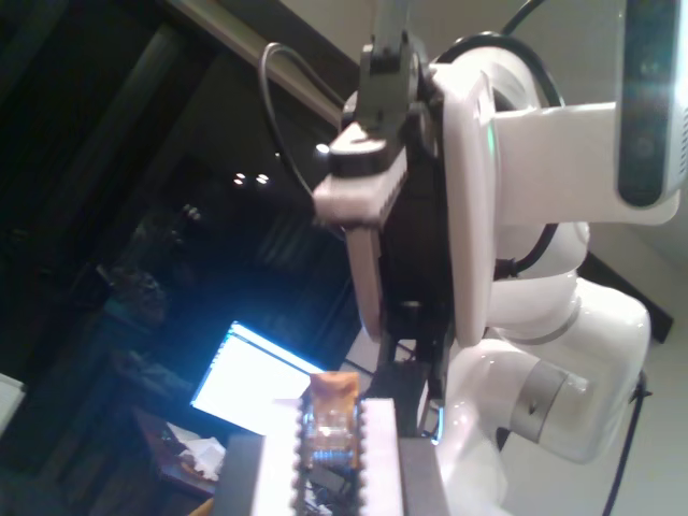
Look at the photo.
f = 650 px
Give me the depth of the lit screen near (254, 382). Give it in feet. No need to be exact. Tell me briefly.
7ft or so.

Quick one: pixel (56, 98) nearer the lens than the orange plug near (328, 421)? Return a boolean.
False

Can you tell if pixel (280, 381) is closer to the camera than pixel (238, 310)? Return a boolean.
True

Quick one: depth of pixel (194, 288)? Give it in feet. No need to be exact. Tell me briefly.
The depth is 10ft.

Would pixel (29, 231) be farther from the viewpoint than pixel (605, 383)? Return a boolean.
True

